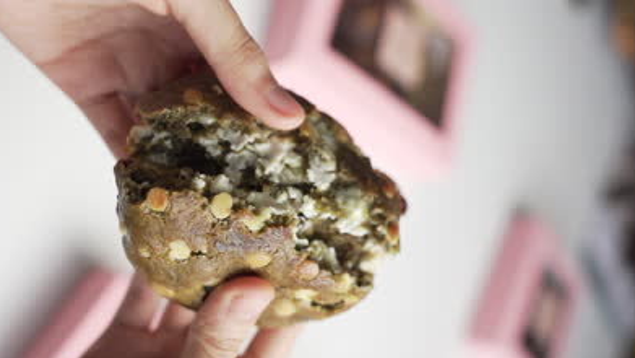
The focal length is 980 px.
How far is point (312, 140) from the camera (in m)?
0.349
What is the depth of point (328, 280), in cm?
34.8
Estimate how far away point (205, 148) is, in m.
0.338
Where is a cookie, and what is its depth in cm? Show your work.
Location: (252, 202)
Edge pixels: (122, 160), (395, 251)
Size in the image = √((395 - 122)² + (251 - 160)²) = 288 px
Actual size ≈ 10.0 cm
Depth = focal length × actual size / size in the image = 980 × 10.0 / 288 = 34.0 cm
